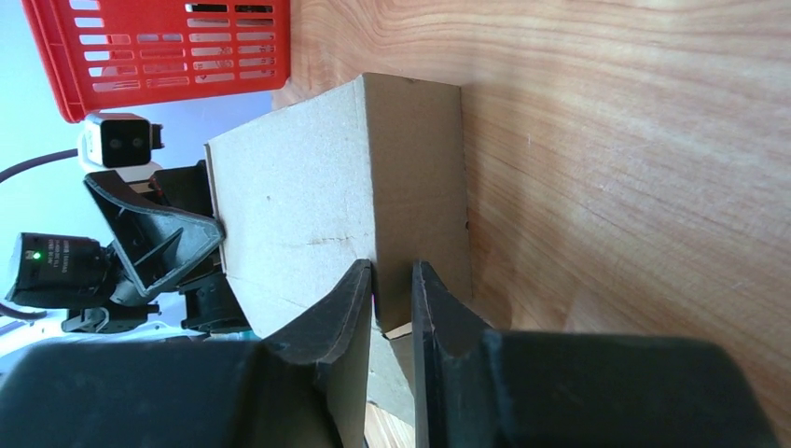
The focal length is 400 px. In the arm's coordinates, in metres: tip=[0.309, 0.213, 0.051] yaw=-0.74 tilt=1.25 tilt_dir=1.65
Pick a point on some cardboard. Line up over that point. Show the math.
Cardboard: at (339, 186)
Where the gripper would land: (457, 259)
Error right in the image ≈ -0.014 m
Error up in the image ≈ 0.030 m
Image right, in the arm's axes = (cos(yaw), sin(yaw)) = (cos(-0.74), sin(-0.74)) = (0.738, -0.674)
Image up, in the arm's axes = (-sin(yaw), cos(yaw)) = (0.674, 0.738)
Move = error right · image right + error up · image up = -0.014 · (0.738, -0.674) + 0.030 · (0.674, 0.738) = (0.010, 0.032) m
Target = tip + move = (0.309, 0.213) + (0.010, 0.032) = (0.319, 0.245) m
Distance to move = √(0.010² + 0.032²) = 0.034 m
Lined up already (within 0.02 m)? 0.034 ≥ 0.02, so no
